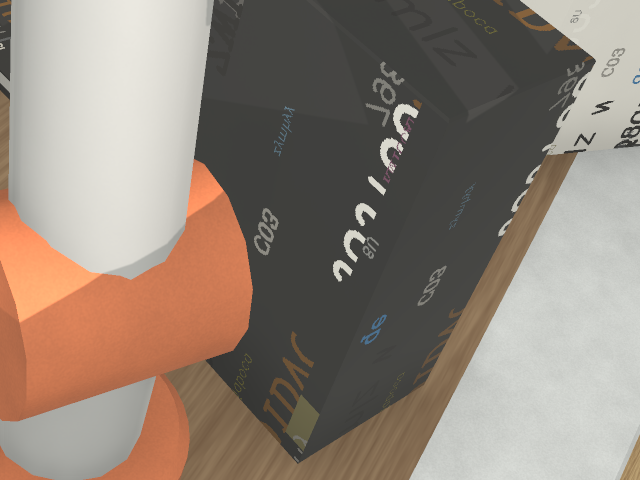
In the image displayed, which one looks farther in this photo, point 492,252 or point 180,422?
point 492,252

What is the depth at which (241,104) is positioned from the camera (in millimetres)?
358

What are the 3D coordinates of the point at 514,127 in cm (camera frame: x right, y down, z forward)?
(5.6, -3.2, 33.1)

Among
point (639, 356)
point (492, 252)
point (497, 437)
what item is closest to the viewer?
point (492, 252)

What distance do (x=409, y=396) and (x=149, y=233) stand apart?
188mm

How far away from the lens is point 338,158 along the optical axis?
0.334 m

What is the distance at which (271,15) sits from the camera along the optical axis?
33.4 centimetres

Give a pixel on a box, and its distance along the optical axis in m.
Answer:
[369, 185], 0.328 m

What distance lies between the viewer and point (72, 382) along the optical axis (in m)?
0.284

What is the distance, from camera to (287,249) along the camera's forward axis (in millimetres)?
367

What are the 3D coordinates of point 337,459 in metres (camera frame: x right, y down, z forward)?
(0.006, 0.078, 0.412)

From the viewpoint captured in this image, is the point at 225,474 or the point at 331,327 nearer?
the point at 331,327

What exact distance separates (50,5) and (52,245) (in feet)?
0.202

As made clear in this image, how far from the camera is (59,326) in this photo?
10.82 inches

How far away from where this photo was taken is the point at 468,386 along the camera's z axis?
455 millimetres

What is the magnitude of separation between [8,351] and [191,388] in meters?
0.141

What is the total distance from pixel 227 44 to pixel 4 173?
15.4cm

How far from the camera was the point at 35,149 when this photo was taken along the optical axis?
26.5 cm
